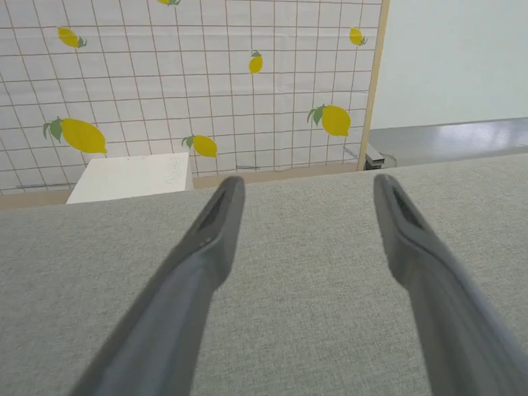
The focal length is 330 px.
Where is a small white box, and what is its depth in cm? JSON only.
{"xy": [118, 178], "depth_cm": 73.0}
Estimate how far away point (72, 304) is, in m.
0.209
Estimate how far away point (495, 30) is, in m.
1.055
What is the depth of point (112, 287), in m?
0.222
